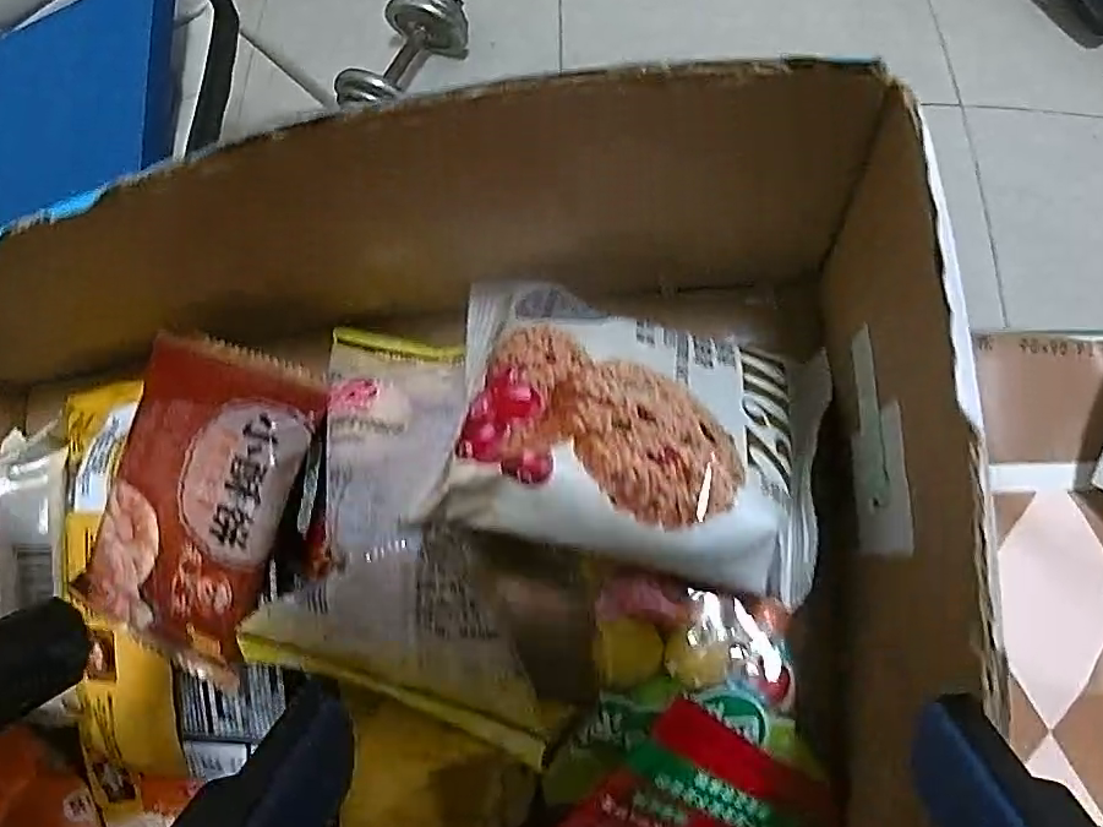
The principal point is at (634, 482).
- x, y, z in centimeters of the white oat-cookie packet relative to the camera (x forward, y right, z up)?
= [15.2, -0.4, 1.1]
